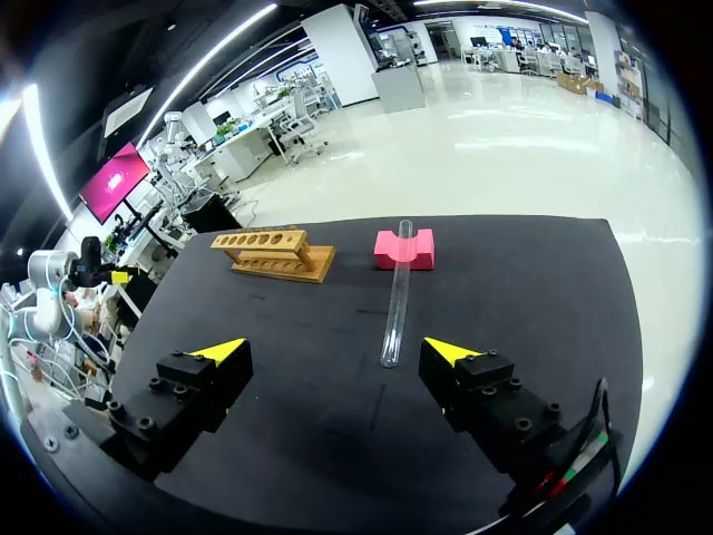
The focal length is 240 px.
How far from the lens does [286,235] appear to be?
0.338 m

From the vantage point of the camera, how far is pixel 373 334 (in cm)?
28.1

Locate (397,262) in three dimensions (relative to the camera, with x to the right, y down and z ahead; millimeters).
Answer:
(75, 4, 316)

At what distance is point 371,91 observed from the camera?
3870mm

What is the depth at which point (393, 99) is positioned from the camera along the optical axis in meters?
2.959

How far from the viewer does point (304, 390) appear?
26.2 centimetres

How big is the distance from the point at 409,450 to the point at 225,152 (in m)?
4.079

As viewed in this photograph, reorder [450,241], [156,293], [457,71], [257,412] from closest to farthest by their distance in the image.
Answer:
[257,412], [450,241], [156,293], [457,71]

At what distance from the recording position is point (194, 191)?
2498 mm

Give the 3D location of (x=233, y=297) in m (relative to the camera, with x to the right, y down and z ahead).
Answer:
(-0.216, 0.075, 0.432)

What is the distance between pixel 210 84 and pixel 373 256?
6.666 metres

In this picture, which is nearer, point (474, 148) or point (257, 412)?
point (257, 412)

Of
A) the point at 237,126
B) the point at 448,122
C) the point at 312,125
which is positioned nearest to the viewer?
the point at 448,122

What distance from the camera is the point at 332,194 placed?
6.890ft

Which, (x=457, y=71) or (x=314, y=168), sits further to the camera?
(x=457, y=71)

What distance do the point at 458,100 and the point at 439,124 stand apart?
1.077 m

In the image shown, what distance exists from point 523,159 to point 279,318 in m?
2.265

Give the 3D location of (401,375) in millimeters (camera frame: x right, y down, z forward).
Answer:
(67, 130, 236)

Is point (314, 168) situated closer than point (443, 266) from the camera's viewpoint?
No

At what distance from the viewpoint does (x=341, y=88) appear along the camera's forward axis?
396.7 centimetres

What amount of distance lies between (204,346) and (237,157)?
3.745 metres

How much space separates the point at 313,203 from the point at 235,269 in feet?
5.639

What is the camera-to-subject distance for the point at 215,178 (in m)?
3.628
